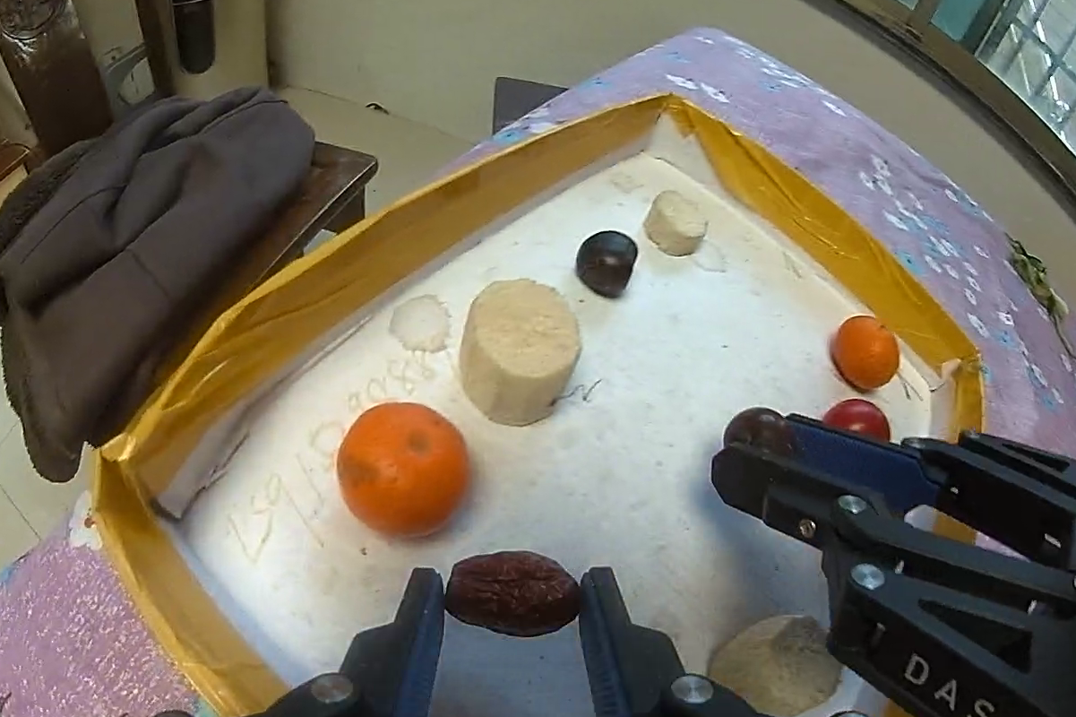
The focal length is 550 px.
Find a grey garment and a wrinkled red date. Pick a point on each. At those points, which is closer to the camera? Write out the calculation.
Grey garment: at (132, 245), depth ≈ 43.4 cm
Wrinkled red date: at (515, 603), depth ≈ 11.4 cm
Depths: 11.4 < 43.4
Closer to the camera: wrinkled red date
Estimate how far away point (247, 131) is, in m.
0.563
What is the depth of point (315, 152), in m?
0.647
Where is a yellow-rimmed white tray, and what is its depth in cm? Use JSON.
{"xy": [303, 272], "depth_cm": 13.6}
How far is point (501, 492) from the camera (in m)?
0.163
